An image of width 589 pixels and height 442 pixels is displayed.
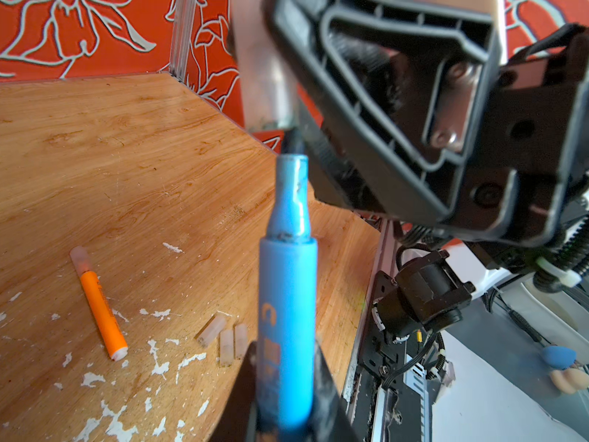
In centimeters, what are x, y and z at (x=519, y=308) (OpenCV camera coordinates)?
(55.0, 19.9, 65.6)

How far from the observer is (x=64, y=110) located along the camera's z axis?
0.410 m

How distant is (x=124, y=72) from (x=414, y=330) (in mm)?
820

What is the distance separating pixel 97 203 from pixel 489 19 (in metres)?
0.429

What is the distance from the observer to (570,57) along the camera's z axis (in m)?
0.083

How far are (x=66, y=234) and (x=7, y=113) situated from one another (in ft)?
0.817

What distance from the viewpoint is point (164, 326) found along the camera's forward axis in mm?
282

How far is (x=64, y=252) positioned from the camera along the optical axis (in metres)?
0.279

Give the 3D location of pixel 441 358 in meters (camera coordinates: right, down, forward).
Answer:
(0.245, 0.215, 0.444)

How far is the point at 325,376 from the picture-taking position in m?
0.070

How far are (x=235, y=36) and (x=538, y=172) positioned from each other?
0.096 metres

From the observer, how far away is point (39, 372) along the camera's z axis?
213mm

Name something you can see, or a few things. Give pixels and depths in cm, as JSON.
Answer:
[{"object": "blue pen", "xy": [286, 325], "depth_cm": 6.0}]

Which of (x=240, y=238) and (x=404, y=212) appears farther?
(x=240, y=238)

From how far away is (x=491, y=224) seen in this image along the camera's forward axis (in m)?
0.081

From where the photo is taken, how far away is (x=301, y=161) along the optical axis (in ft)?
0.200

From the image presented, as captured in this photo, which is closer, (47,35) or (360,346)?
(360,346)

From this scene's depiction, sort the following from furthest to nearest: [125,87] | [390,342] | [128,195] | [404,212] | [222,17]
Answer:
[222,17] → [125,87] → [390,342] → [128,195] → [404,212]
